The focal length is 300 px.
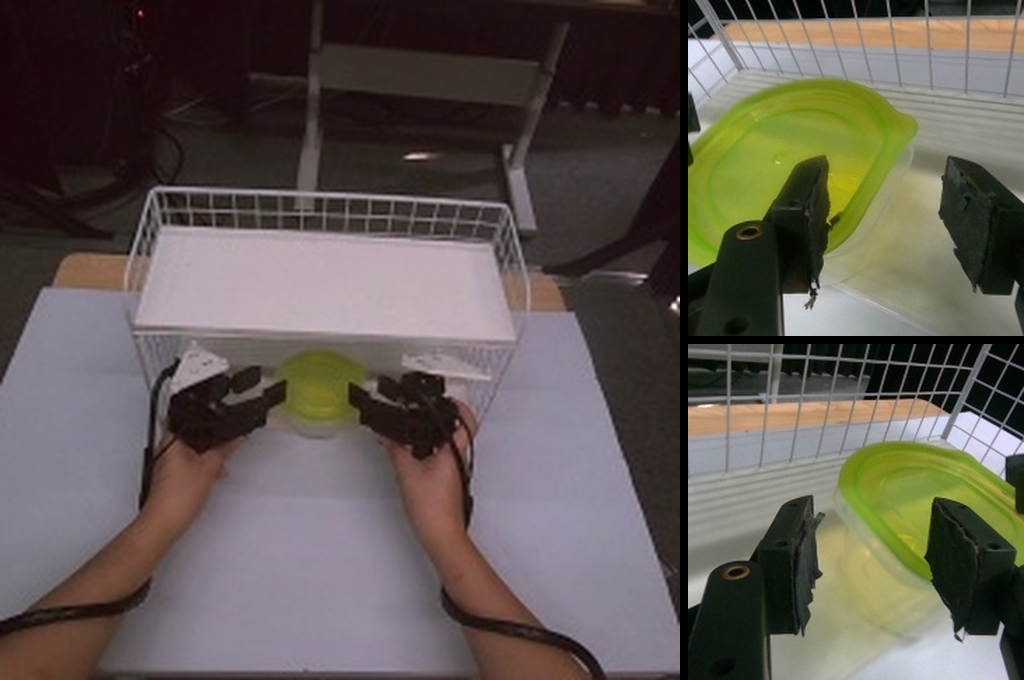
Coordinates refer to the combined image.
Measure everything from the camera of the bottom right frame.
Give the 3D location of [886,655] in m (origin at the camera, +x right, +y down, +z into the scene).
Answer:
(0.016, 0.076, 0.160)

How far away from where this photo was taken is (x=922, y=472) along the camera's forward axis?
17.0 cm

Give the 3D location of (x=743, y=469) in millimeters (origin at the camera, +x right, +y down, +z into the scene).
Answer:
(-83, -31, 220)

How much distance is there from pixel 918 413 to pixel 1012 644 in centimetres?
43.2

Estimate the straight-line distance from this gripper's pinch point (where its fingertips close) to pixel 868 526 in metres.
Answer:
0.002

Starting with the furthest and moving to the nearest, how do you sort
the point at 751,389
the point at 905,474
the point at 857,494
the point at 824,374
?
1. the point at 824,374
2. the point at 751,389
3. the point at 905,474
4. the point at 857,494

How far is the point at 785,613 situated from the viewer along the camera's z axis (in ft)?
0.238

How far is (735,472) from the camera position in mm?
215

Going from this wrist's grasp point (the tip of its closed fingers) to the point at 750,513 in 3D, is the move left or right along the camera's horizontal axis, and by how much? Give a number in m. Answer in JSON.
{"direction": "left", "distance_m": 0.072}

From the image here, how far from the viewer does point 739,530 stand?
176mm

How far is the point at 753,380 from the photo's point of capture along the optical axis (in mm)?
1780

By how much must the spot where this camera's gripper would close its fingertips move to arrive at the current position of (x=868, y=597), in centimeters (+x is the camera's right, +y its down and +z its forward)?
(0.1, 3.9, 5.3)

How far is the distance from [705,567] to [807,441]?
16.9 cm

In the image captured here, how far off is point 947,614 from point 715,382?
6.069 ft

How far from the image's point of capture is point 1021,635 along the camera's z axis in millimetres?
66

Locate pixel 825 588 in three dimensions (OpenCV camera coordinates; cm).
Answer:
(-1.6, 4.1, 16.3)

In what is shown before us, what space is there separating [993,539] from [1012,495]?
0.375ft

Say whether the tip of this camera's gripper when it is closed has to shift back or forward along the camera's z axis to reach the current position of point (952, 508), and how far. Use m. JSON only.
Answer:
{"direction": "back", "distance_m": 0.025}

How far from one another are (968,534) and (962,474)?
0.111 meters

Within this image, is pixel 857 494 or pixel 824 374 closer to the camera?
pixel 857 494

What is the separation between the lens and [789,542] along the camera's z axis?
72 mm

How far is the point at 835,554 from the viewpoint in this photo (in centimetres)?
18.3

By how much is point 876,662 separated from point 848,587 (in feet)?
0.133

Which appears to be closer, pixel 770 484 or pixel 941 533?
pixel 941 533

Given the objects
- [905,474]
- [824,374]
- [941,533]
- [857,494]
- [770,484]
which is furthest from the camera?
[824,374]

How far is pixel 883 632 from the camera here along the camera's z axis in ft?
0.503

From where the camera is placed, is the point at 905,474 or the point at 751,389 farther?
the point at 751,389
